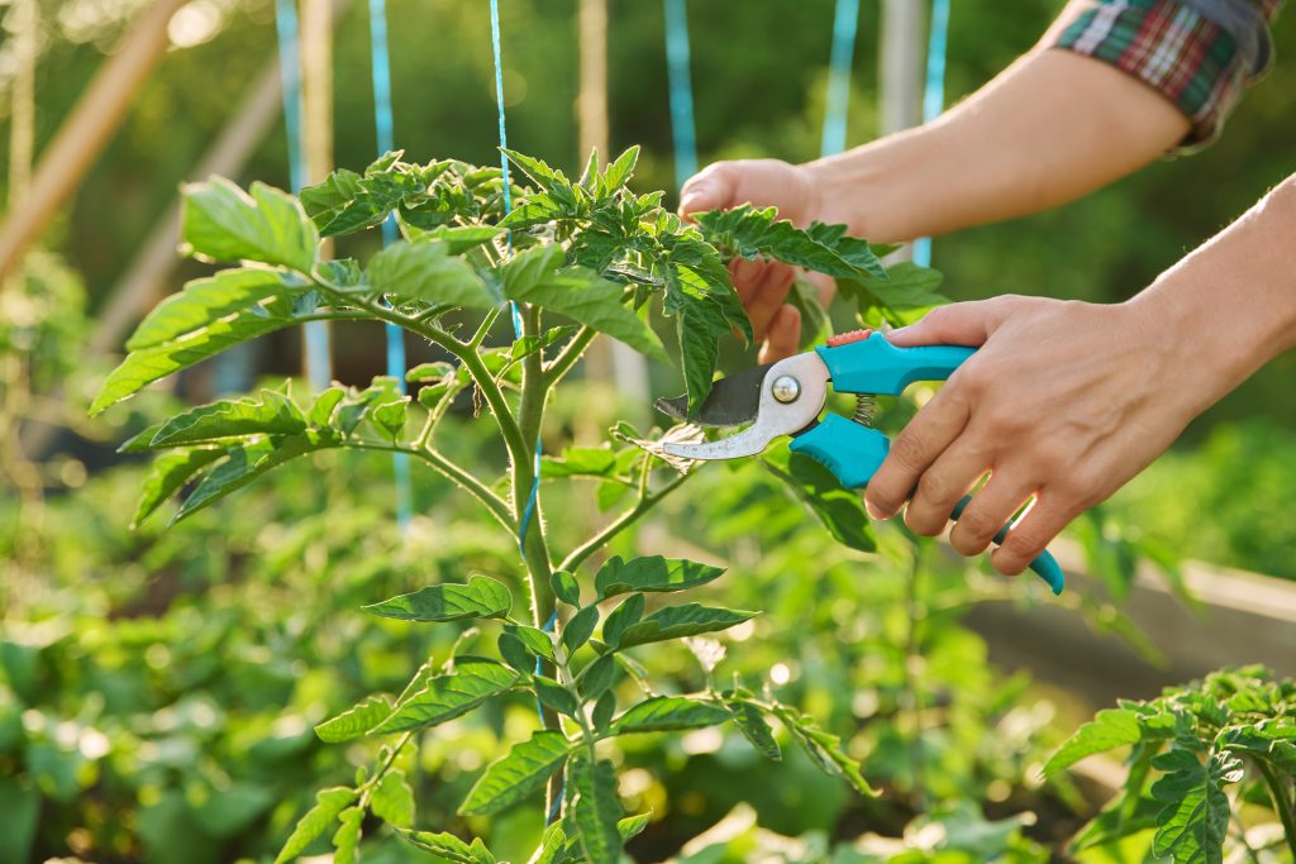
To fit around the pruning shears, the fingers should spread 62 mm.
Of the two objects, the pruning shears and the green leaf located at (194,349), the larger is the pruning shears.
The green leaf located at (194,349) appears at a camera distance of 782 mm.
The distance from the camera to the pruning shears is 886 mm.
